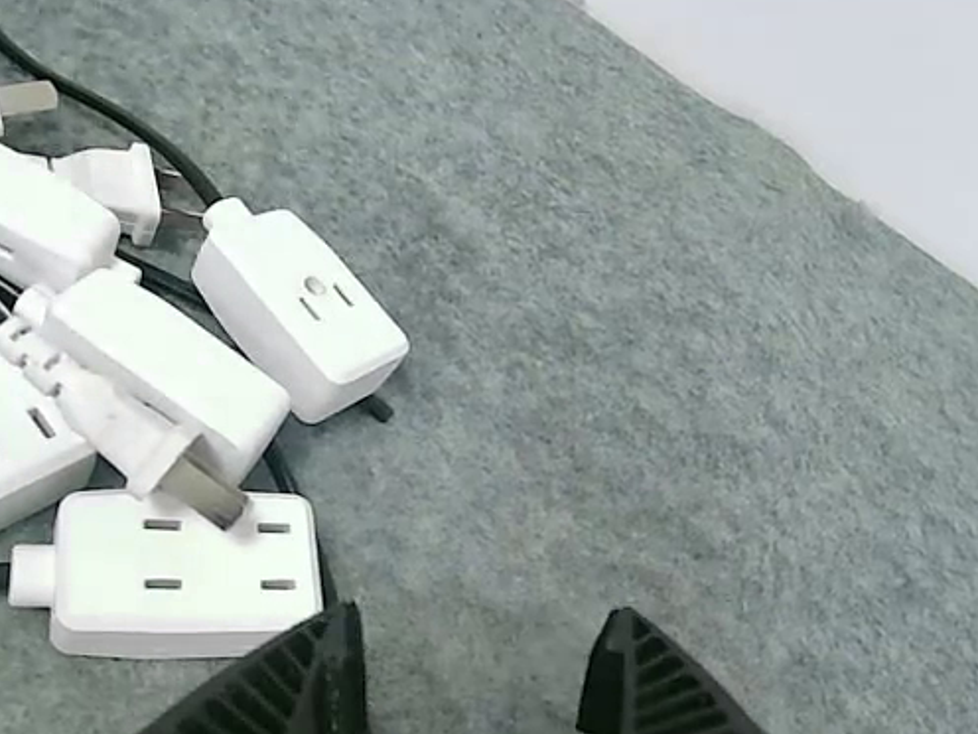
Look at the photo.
### I'm about to grab the white plastic outlet blocks. How wide is it? A rough figure will do.
0.03 m

### Let me know the length of the white plastic outlet blocks. A rough figure will do.
0.05 m

### From where this photo was taken, how far away is the white plastic outlet blocks? A rough figure will do.
0.16 m

